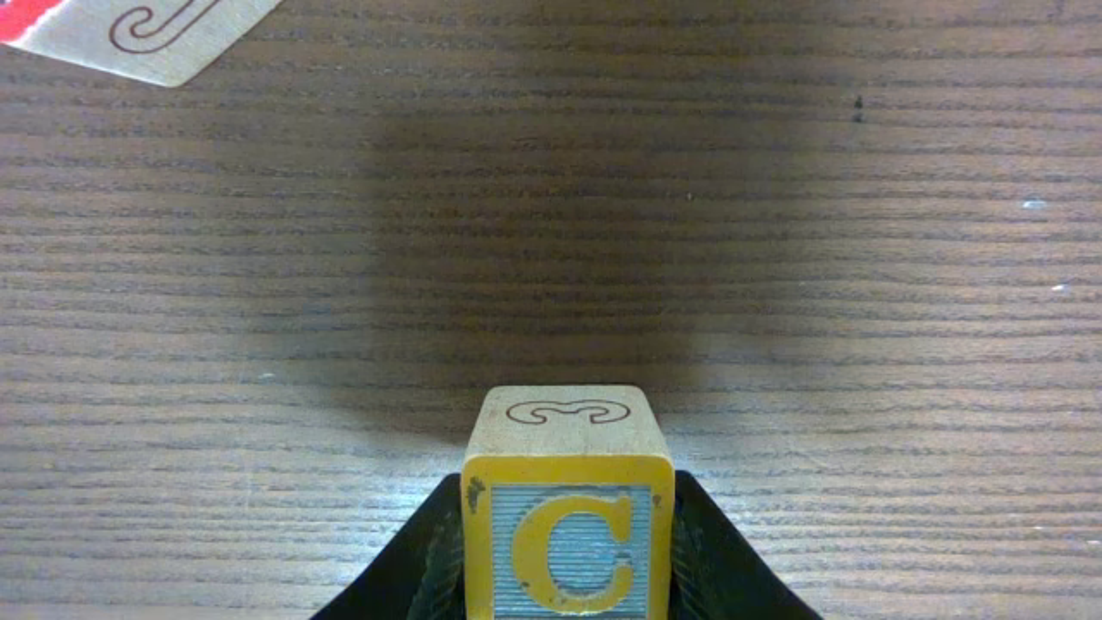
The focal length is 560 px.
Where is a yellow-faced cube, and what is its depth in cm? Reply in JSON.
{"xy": [569, 465], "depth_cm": 7.6}
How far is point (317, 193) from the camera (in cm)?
9.7
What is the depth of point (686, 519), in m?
0.07
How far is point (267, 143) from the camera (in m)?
0.10
